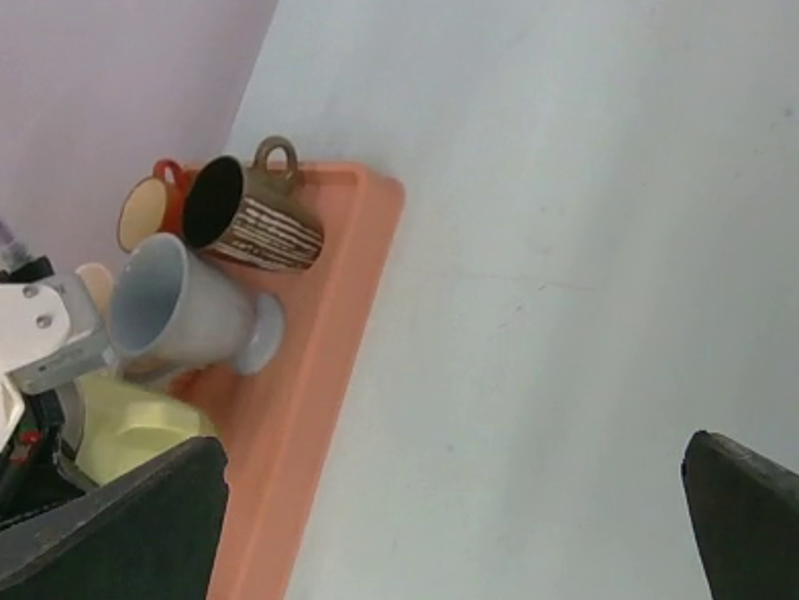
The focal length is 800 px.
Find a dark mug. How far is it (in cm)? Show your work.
Location: (243, 215)
Edges: (225, 155), (264, 269)
Apparent size = √((264 - 225)² + (269 - 155)²) = 120 px
Real size ≈ 8.1 cm
Distance = focal length · real size / apparent size = 800 · 8.1 / 120 = 54.0 cm
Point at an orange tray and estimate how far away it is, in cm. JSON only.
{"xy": [276, 415], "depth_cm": 56.9}
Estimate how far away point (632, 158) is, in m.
0.48
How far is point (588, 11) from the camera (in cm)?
52.3
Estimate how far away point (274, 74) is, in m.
0.70
